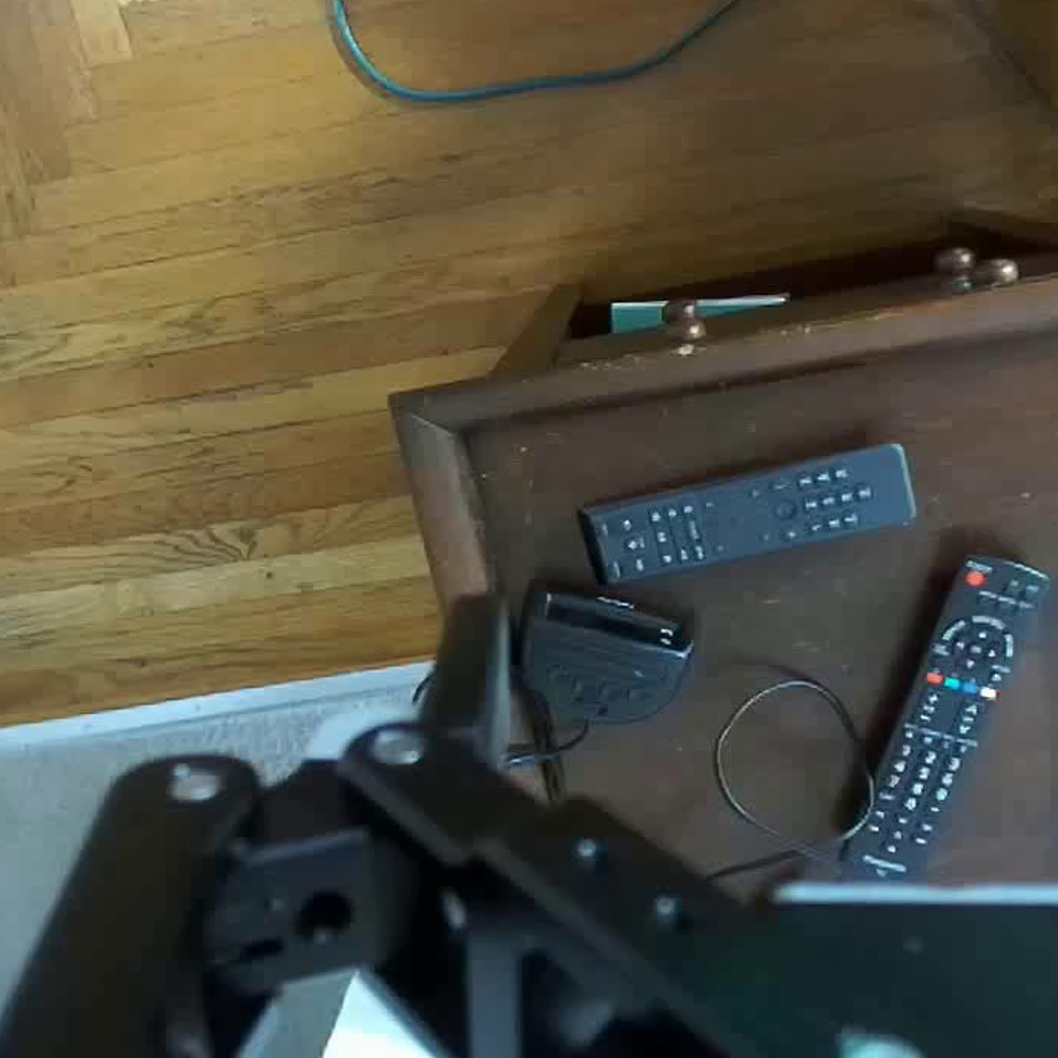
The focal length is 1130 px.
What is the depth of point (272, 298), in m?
1.29
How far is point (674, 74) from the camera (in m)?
1.19
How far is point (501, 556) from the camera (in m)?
0.65
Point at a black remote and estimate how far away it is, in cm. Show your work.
Location: (995, 595)
Edge pixels: (905, 708), (983, 739)
Span in pixels = √((983 - 905)² + (739 - 708)²) = 84 px
Actual span ≈ 4.9 cm
Distance from the camera = focal length × actual span / span in pixels = 1130 × 4.9 / 84 = 65.9 cm
